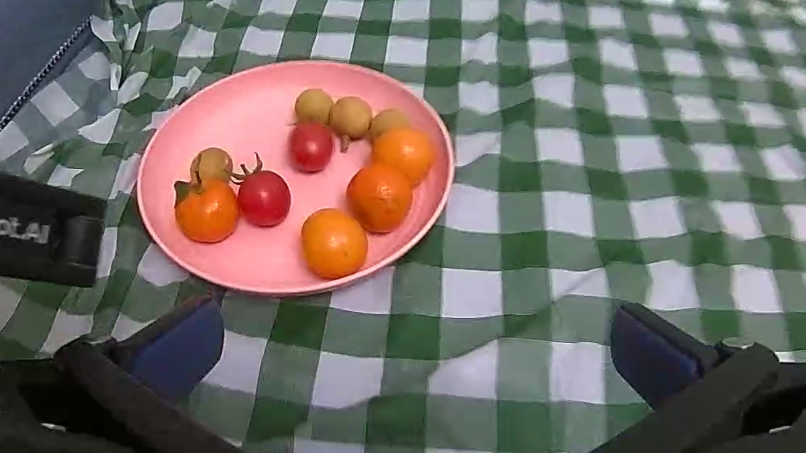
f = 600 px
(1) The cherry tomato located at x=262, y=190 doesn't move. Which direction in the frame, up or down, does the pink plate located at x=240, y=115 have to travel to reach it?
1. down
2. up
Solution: 1.
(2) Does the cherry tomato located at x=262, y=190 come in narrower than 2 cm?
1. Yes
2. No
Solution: 2.
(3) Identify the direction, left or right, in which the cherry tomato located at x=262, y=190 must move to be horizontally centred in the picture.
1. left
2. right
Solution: 2.
